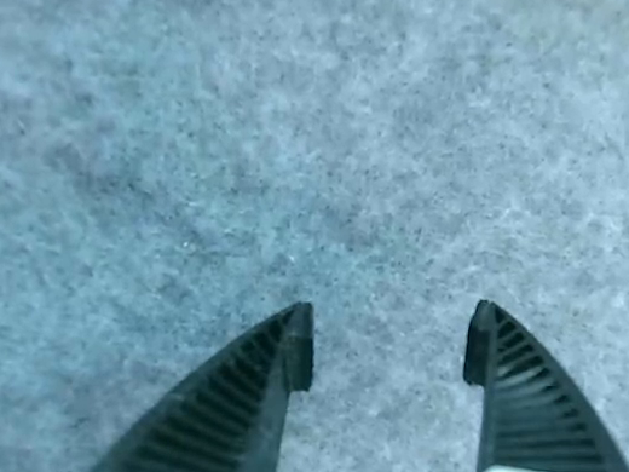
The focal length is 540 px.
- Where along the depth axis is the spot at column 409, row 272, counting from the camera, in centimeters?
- The depth is 13.8 cm.
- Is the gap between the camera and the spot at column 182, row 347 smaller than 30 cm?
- Yes.
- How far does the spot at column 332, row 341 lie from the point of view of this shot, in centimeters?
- Estimated at 13.6 cm.
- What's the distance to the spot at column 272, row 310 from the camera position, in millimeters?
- 136 mm.
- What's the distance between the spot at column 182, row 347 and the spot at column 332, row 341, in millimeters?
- That's roughly 36 mm.
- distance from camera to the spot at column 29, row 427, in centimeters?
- Estimated at 13.2 cm.
